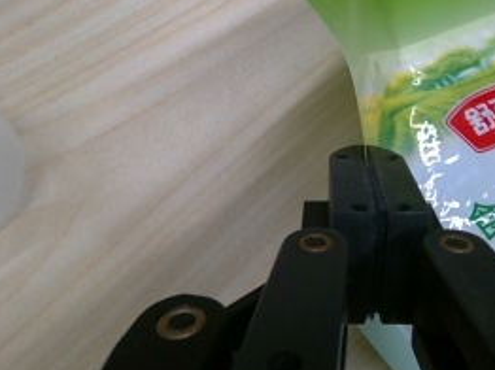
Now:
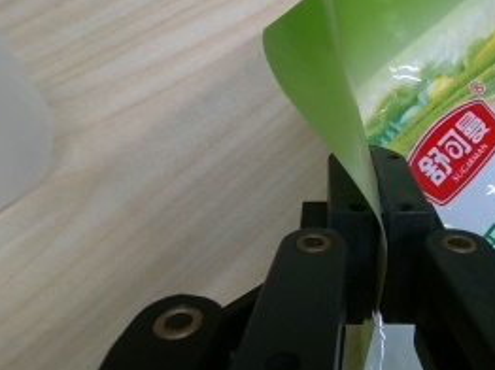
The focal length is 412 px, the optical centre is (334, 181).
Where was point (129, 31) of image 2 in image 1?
[105, 49]
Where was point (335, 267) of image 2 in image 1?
on the gripper
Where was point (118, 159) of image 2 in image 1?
[96, 188]
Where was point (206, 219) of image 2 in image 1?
[190, 250]
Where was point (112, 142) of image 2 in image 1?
[89, 170]
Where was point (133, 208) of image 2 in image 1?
[112, 241]
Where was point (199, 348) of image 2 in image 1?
on the gripper
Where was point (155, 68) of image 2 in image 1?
[134, 89]
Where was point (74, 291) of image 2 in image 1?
[53, 331]
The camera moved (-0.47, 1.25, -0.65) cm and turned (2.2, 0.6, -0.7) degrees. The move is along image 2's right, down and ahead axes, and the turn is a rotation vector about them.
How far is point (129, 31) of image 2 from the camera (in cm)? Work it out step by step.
Match in image 1: (105, 49)
Lens distortion: small
With the camera's turn undone = (105, 49) rotated by (-2.2, -0.6, 0.7) degrees = (104, 63)
Shift in y = 63 - 31 = 32 px
Pixels from centre = 63 - 181 = -118 px
Depth = (focal length × move down - pixels from centre × move ahead) / shift = (412 × 1.25 - (-118) × (-0.65)) / 32 = (515 - 76.7) / 32 = 438.3 / 32 = 13.7 cm
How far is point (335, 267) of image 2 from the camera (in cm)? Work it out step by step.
Match in image 1: it moves with the camera, so can't triangulate
Depth ≈ 7.0 cm
